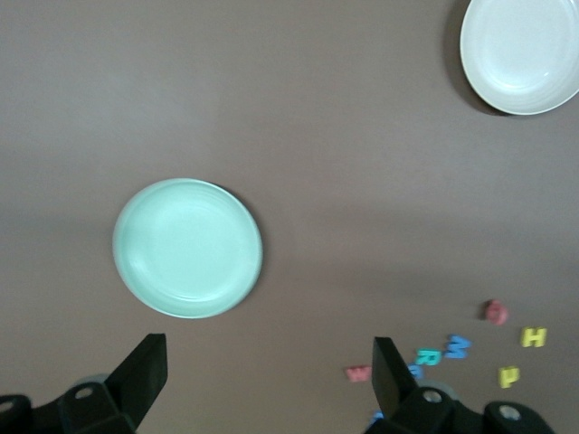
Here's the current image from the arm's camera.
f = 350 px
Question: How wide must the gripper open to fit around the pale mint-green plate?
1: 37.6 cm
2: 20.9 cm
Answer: 2: 20.9 cm

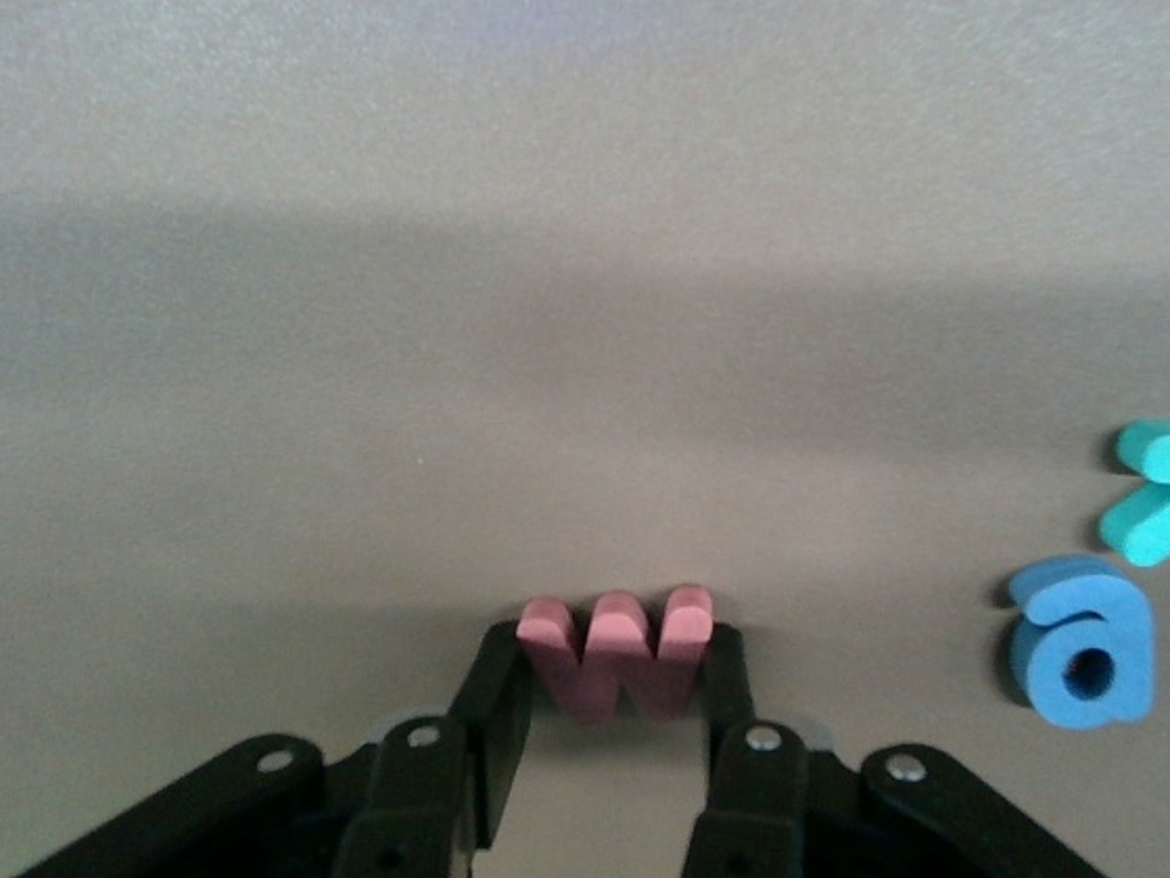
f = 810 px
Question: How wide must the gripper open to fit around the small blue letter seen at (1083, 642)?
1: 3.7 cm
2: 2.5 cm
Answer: 2: 2.5 cm

